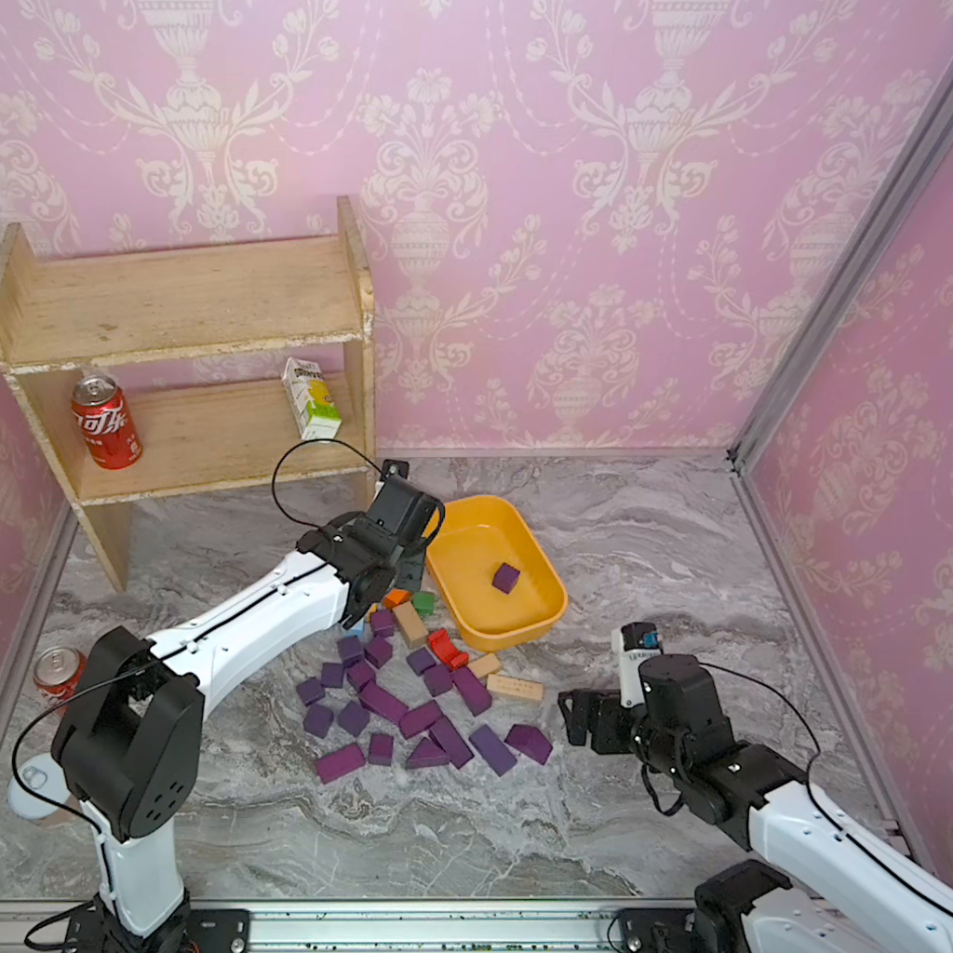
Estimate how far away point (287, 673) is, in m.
0.960
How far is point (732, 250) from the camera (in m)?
0.964
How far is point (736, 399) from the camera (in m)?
1.180
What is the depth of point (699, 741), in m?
0.650
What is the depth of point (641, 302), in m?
1.031
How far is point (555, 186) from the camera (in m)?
0.892
